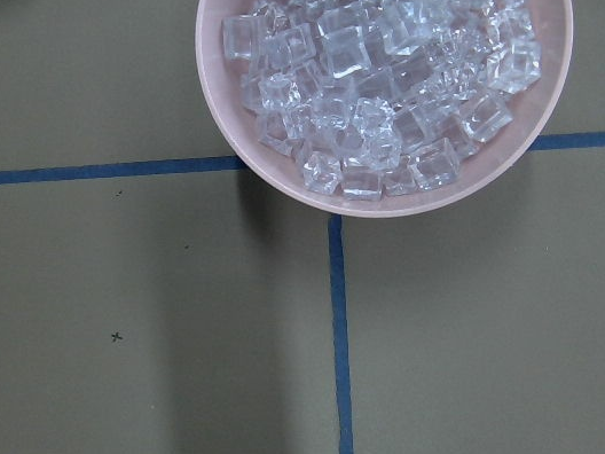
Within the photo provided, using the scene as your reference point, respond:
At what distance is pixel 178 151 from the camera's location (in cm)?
39.4

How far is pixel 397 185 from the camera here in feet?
1.089

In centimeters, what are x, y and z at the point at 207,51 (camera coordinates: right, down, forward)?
(-5.4, -10.1, 30.2)

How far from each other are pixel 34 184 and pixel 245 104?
0.189 meters

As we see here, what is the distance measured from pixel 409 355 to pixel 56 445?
0.273 m

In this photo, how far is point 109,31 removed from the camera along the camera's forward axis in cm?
39.8

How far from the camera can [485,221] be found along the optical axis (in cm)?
38.0

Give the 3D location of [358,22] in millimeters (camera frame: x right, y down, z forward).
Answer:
(33, -123, 320)

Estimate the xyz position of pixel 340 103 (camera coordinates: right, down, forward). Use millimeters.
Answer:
(23, -75, 323)

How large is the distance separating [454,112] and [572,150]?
113 mm

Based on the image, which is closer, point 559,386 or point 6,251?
point 559,386

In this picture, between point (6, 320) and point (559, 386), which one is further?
point (6, 320)

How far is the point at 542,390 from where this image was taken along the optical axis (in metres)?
0.376

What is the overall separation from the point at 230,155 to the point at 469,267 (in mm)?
190

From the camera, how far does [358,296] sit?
0.384 metres

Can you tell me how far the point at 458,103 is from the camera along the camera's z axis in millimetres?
322

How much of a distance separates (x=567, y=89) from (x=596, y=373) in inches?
7.83

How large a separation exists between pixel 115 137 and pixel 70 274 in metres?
0.110

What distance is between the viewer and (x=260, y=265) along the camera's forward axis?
0.389 metres

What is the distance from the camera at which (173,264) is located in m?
0.393
